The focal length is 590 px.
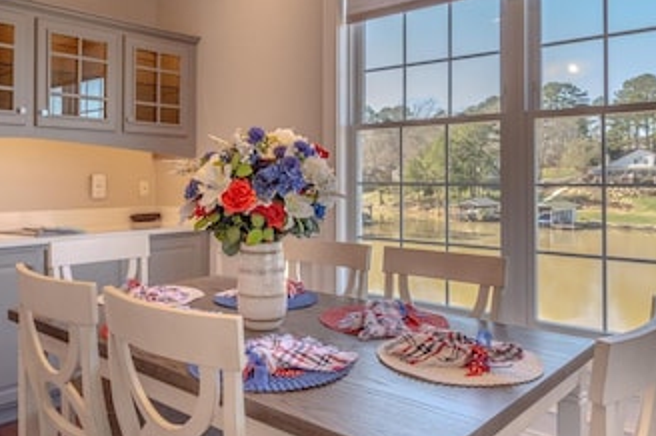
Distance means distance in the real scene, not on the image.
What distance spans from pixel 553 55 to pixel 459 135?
512 mm

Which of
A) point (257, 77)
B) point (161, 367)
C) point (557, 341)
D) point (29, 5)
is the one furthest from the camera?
point (257, 77)

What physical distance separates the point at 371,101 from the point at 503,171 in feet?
2.56

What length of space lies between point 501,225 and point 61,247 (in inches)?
70.9

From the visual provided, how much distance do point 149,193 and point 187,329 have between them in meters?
3.11

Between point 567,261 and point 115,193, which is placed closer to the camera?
point 567,261

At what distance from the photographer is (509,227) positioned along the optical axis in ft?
8.50

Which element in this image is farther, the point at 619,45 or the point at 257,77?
the point at 257,77

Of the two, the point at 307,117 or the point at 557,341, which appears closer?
the point at 557,341

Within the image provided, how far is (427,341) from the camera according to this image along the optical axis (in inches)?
59.4

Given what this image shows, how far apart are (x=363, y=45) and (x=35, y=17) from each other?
1729mm

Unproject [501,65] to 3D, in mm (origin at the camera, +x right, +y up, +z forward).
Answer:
(745, 677, 2598)

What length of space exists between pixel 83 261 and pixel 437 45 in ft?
6.10

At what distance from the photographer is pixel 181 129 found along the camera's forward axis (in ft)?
12.0

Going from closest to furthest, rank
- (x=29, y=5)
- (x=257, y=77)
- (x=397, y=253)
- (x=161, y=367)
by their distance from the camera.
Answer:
(x=161, y=367) < (x=397, y=253) < (x=29, y=5) < (x=257, y=77)

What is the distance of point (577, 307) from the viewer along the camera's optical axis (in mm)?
2491

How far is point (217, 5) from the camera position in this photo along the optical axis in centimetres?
355

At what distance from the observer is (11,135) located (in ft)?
9.32

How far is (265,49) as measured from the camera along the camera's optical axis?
333 centimetres

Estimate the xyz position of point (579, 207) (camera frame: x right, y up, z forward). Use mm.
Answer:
(991, 55, 2461)

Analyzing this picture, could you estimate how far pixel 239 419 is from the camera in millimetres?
1082

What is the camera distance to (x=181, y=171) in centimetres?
167

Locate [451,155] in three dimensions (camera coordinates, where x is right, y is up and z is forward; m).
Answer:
(0.56, 0.30, 2.76)
